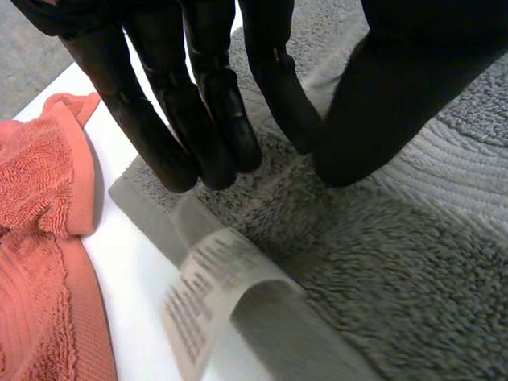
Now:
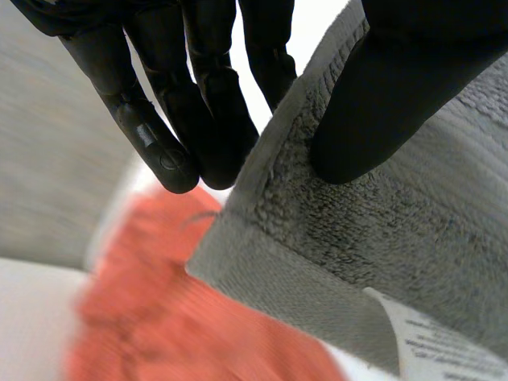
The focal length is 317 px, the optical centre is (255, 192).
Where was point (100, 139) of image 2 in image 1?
[20, 60]
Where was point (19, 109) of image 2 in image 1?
out of view
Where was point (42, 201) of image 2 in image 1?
out of view
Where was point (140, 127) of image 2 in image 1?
moved
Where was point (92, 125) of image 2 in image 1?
[14, 38]
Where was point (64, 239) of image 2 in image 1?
out of view
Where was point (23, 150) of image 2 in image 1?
out of view
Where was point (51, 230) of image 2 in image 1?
out of view
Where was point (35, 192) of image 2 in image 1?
out of view
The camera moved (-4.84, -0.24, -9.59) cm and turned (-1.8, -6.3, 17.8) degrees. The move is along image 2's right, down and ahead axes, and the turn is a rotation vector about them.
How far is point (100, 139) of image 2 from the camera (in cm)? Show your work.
In image 1: (20, 60)
Lens distortion: small
With the camera's turn undone = (20, 60) rotated by (1.8, 6.3, -17.8) degrees = (40, 127)
Shift in x = 40 - 100 = -60 px
Pixels from centre = 40 - 255 = -215 px
Depth = (focal length * move right - pixels from centre * move ahead) / shift = (317 * (-4.84) - (-215) * (-9.59)) / (-60) = (-1534.28 - 2061.85) / (-60) = -3596.13 / (-60) = 59.9 cm
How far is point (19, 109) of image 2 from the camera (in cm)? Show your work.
In image 1: out of view, so can't triangulate
Estimated depth ~ 49.9 cm
